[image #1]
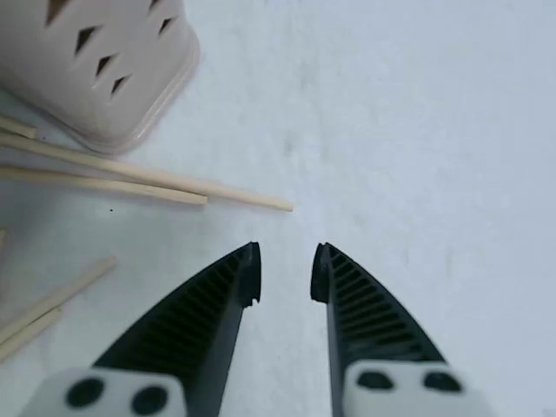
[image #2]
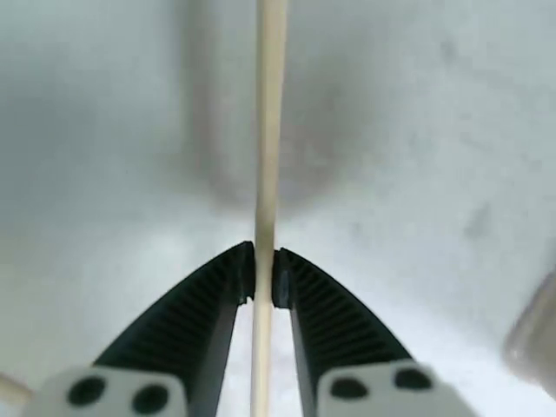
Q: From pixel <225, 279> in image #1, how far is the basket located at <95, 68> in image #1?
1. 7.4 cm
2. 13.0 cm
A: 1
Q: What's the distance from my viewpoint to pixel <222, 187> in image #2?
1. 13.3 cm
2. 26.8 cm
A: 1
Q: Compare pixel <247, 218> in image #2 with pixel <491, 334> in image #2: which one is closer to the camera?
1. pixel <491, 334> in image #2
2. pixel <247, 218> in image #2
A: 2
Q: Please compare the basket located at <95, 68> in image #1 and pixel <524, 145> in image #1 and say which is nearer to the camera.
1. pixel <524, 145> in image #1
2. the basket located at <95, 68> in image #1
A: 2
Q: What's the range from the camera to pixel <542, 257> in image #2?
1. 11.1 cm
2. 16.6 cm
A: 2
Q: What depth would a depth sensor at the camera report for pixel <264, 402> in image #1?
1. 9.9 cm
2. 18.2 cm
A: 2
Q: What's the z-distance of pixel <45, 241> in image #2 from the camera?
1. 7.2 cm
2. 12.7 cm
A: 2
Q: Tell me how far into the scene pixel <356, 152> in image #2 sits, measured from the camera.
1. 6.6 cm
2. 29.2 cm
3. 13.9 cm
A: 3
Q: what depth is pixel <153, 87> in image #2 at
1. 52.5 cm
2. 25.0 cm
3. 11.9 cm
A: 3
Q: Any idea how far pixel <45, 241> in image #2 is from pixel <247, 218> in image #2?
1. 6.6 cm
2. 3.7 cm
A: 1
